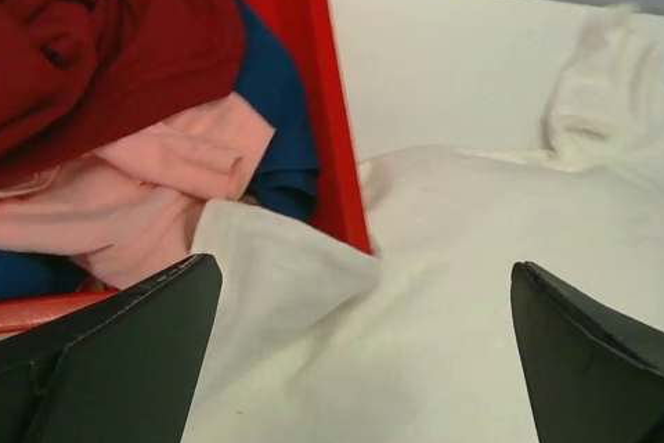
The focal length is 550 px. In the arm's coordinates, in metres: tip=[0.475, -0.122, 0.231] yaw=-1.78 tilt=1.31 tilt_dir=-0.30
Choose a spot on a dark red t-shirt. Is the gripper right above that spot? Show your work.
Dark red t-shirt: at (65, 24)
Going straight down, the gripper lands at: (265, 366)
Error right in the picture ≈ -0.118 m
Error up in the picture ≈ 0.129 m
Picture right, in the arm's axes = (cos(yaw), sin(yaw)) = (cos(-1.78), sin(-1.78)) = (-0.208, -0.978)
Picture up, in the arm's axes = (-sin(yaw), cos(yaw)) = (0.978, -0.208)
Move = error right × picture right + error up × picture up = -0.118 × (-0.208, -0.978) + 0.129 × (0.978, -0.208) = (0.151, 0.089) m
Target = tip + move = (0.475, -0.122) + (0.151, 0.089) = (0.626, -0.033) m
Distance to move = √(0.151² + 0.089²) = 0.175 m
Lined up (within 0.02 m)? 0.175 ≥ 0.02, so no
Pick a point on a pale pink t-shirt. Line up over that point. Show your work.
Pale pink t-shirt: at (121, 197)
Going straight down, the gripper lands at: (265, 366)
Error right in the picture ≈ -0.085 m
Error up in the picture ≈ 0.063 m
Picture right, in the arm's axes = (cos(yaw), sin(yaw)) = (cos(-1.78), sin(-1.78)) = (-0.208, -0.978)
Picture up, in the arm's axes = (-sin(yaw), cos(yaw)) = (0.978, -0.208)
Move = error right × picture right + error up × picture up = -0.085 × (-0.208, -0.978) + 0.063 × (0.978, -0.208) = (0.079, 0.070) m
Target = tip + move = (0.475, -0.122) + (0.079, 0.070) = (0.554, -0.052) m
Distance to move = √(0.079² + 0.070²) = 0.106 m
Lined up before the move (within 0.02 m)? 0.106 ≥ 0.02, so no
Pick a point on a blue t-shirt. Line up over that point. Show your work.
Blue t-shirt: at (281, 122)
Going straight down, the gripper lands at: (265, 366)
Error right in the picture ≈ -0.011 m, ignoring height (the point only appears right of the landing spot because of the viewpoint)
Error up in the picture ≈ 0.130 m
Picture right, in the arm's axes = (cos(yaw), sin(yaw)) = (cos(-1.78), sin(-1.78)) = (-0.208, -0.978)
Picture up, in the arm's axes = (-sin(yaw), cos(yaw)) = (0.978, -0.208)
Move = error right × picture right + error up × picture up = -0.011 × (-0.208, -0.978) + 0.130 × (0.978, -0.208) = (0.129, -0.016) m
Target = tip + move = (0.475, -0.122) + (0.129, -0.016) = (0.604, -0.138) m
Distance to move = √(0.129² + (-0.016)²) = 0.130 m
Lined up before the move (within 0.02 m)? 0.130 ≥ 0.02, so no
